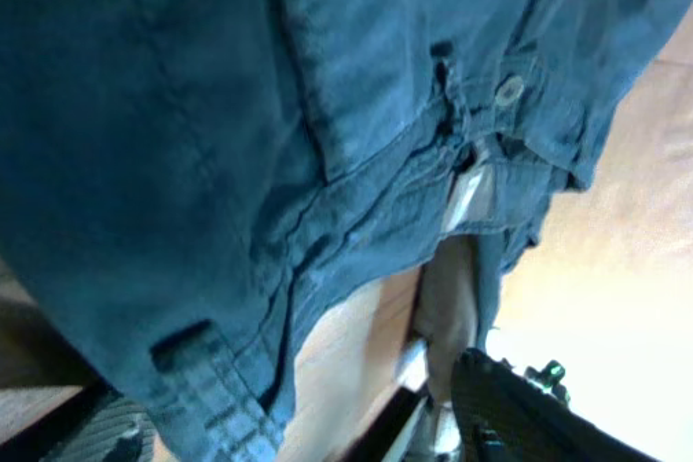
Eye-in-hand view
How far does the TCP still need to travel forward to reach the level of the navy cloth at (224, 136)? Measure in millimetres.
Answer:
Around 12 millimeters forward.
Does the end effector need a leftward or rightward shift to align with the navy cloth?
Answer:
Going by the photo, left.
